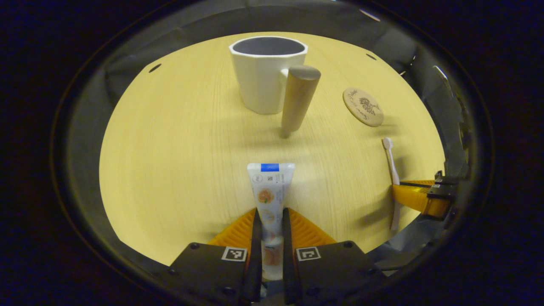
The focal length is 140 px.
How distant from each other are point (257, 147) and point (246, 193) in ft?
0.205

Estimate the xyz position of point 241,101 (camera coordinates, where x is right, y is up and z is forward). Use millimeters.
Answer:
(-43, 93, 180)

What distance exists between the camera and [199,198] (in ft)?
0.466

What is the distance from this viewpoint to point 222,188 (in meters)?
0.147

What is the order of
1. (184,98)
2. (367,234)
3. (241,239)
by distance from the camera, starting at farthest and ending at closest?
(184,98) → (367,234) → (241,239)

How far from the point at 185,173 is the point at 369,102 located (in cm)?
33.4

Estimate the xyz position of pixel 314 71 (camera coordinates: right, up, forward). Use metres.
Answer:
(0.030, 0.068, 0.073)

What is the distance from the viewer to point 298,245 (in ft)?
0.247

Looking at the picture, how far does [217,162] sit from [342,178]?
15.8 cm

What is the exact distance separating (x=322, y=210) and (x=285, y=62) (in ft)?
0.593

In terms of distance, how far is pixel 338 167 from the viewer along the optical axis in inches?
6.27

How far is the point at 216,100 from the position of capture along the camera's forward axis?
17.9cm

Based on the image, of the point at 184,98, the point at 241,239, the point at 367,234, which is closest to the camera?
the point at 241,239

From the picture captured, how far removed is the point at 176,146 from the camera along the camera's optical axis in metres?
0.157

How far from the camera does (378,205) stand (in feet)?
0.480

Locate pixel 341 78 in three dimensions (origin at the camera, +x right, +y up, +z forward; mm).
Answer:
(144, 185, 209)

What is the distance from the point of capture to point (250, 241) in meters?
0.082

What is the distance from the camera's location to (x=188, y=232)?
0.420 ft

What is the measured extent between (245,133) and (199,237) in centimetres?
16.6

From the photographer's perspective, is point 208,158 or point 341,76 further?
point 341,76

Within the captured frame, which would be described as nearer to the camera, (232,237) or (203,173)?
(232,237)

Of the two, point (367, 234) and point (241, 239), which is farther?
point (367, 234)

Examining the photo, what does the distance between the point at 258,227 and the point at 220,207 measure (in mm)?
61
